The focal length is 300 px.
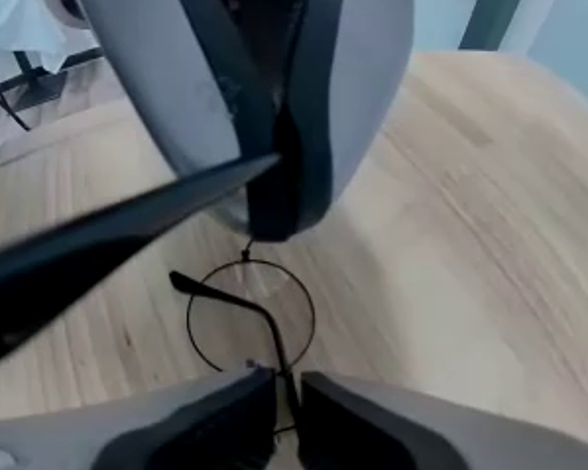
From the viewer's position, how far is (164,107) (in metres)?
0.06

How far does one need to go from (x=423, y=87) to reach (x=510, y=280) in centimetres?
21.0

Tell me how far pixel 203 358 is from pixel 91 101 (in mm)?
1896

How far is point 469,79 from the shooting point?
0.30 meters

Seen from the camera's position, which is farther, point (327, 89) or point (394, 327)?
point (394, 327)

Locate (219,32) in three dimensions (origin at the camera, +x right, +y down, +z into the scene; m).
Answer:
(-0.017, -0.047, 0.060)

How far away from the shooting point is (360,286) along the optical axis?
0.471 feet

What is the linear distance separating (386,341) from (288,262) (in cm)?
6.0

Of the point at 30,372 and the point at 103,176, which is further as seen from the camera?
the point at 103,176

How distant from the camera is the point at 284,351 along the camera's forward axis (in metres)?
0.12

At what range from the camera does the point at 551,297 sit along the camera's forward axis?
0.14 metres

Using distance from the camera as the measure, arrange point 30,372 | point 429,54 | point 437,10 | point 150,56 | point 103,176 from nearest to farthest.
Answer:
1. point 150,56
2. point 30,372
3. point 103,176
4. point 429,54
5. point 437,10

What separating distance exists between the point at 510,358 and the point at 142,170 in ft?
0.76

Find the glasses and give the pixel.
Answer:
[250,317]

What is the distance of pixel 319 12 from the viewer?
0.07 metres

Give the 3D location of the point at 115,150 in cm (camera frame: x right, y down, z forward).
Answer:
(-12.2, -5.7, 17.9)

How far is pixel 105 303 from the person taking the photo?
0.12 m

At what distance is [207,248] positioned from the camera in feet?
0.48
